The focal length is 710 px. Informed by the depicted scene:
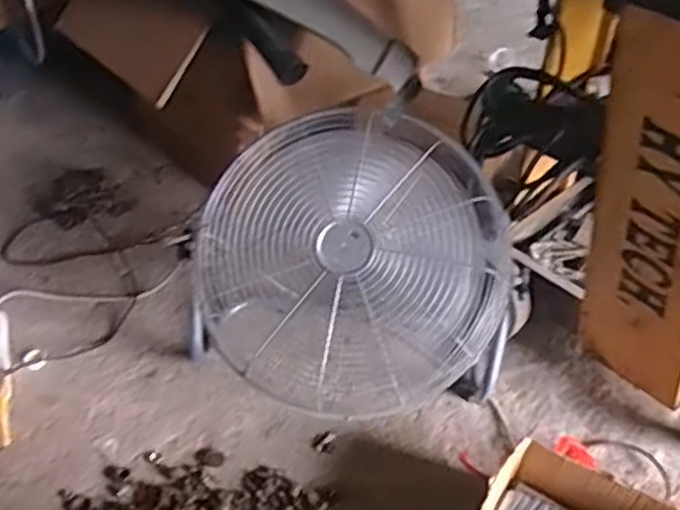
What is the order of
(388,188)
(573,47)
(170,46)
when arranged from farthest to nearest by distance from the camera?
1. (170,46)
2. (573,47)
3. (388,188)

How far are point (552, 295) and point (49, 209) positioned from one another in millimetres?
979

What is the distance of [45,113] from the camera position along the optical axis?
1.579 meters

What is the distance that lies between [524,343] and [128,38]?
93.1 cm

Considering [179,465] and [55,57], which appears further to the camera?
[55,57]

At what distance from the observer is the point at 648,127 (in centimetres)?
89.5

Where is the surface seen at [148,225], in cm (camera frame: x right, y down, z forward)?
(-38.4, -6.0, 143.3)

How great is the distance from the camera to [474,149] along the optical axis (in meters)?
1.091

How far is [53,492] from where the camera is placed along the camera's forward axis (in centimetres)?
102.7

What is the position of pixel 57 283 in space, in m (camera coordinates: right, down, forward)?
(-0.520, 0.053, 1.314)

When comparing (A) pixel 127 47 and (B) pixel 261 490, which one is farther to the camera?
(A) pixel 127 47

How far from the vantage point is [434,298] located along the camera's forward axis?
38.70 inches

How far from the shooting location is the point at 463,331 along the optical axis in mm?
992

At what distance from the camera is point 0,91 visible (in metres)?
1.624

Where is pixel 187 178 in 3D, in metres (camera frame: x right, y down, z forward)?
(-0.321, -0.160, 1.507)

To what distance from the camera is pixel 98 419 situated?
3.673ft

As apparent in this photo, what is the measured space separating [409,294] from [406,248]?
0.212 feet

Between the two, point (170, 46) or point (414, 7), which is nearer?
point (170, 46)

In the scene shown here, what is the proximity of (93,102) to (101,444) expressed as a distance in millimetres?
753

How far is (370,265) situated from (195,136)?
66.8cm

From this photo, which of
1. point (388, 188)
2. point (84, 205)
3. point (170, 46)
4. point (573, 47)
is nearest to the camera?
point (388, 188)

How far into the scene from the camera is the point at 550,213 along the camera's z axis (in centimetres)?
134.9

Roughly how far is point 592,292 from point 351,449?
44.0cm
